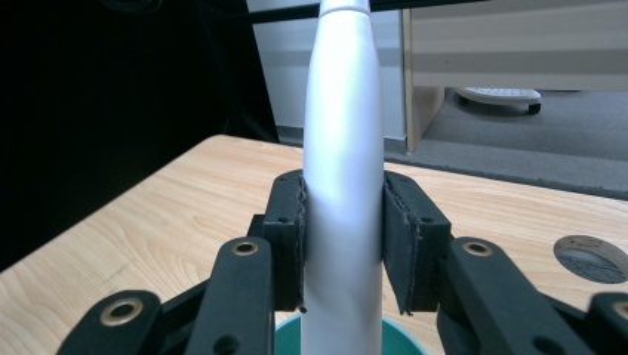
* **the point at (175,225) z-depth:** 393 mm
* **the point at (616,247) distance from viewpoint:** 262 mm
* **more distant: the point at (314,108) or the point at (301,42):** The point at (301,42)
* **distance between the point at (314,108) and the point at (616,247):** 309 mm
* **the point at (289,79) distance from viewpoint:** 1502 mm
* **the point at (406,43) to the point at (175,225) straight line:** 1104 mm
* **the point at (332,62) distance from viewpoint:** 93 mm
